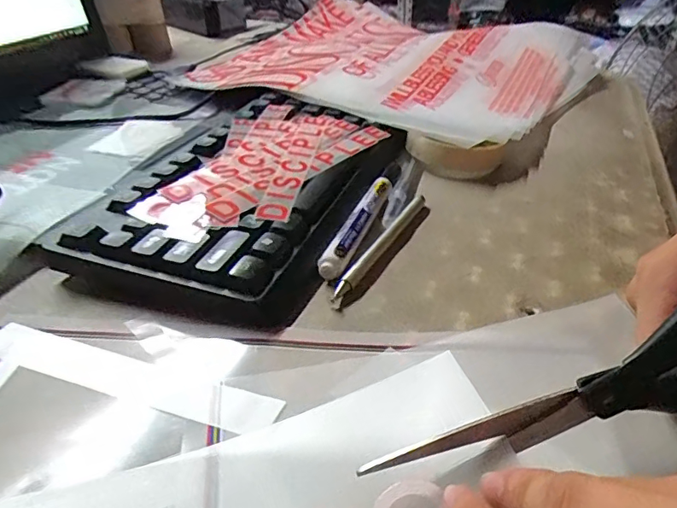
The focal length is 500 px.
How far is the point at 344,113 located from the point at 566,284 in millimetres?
246

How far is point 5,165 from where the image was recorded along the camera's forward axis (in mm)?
384

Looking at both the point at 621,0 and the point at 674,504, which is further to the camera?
the point at 621,0

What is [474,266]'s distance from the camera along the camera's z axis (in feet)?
0.994

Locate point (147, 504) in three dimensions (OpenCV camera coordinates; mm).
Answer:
(-69, 91, 183)

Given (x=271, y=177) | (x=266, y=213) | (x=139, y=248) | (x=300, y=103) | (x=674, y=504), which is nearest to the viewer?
(x=674, y=504)

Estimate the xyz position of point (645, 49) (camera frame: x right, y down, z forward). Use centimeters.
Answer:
(132.1, -87.9, 207.6)

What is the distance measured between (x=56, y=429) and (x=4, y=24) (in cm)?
69.8

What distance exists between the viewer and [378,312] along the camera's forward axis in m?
0.272

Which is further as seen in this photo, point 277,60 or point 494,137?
point 277,60

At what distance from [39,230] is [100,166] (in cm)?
8.5

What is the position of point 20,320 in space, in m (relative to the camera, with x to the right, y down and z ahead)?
(-0.160, 0.035, 0.273)

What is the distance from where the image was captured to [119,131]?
1.436 feet

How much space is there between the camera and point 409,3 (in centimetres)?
256.3

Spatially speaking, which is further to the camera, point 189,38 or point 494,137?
point 189,38

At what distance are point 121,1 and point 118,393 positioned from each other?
0.528m

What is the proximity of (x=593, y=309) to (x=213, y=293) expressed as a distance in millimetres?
202

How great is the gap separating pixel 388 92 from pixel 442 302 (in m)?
0.264

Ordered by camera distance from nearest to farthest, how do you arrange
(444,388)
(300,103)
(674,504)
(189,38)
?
1. (674,504)
2. (444,388)
3. (300,103)
4. (189,38)

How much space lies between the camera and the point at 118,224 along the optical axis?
0.300m

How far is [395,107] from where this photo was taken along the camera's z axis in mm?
456

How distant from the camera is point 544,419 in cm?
16.9

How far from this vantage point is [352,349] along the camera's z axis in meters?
0.247
